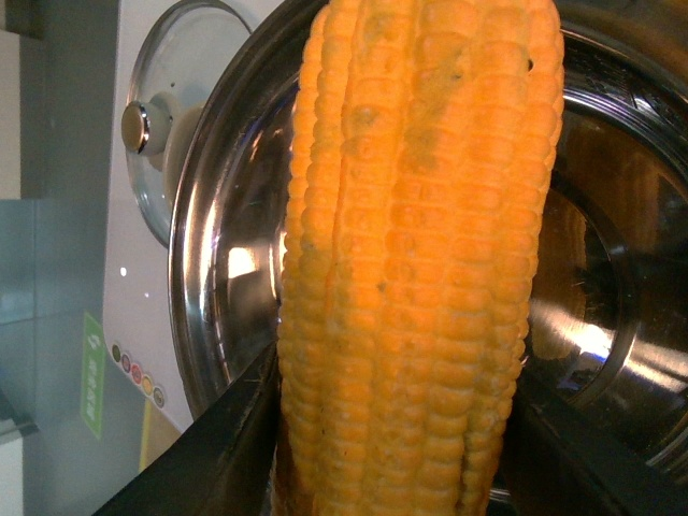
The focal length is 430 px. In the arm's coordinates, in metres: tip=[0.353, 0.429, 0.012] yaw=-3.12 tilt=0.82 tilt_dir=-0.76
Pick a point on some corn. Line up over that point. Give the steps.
Corn: pixel (428, 124)
Spot straight below the gripper: (377, 359)
Error right in the picture ≈ 0.025 m
Error up in the picture ≈ 0.043 m
Picture right, in the arm's axes = (cos(yaw), sin(yaw)) = (cos(-3.12), sin(-3.12)) = (-1.000, -0.022)
Picture up, in the arm's axes = (-sin(yaw), cos(yaw)) = (0.022, -1.000)
Move = error right · picture right + error up · picture up = 0.025 · (-1.000, -0.022) + 0.043 · (0.022, -1.000) = (-0.024, -0.044) m
Goal = tip + move = (0.353, 0.429) + (-0.024, -0.044) = (0.329, 0.385) m
Distance to move = √((-0.024)² + (-0.044)²) = 0.050 m
Lined up already (within 0.02 m)? 0.050 ≥ 0.02, so no
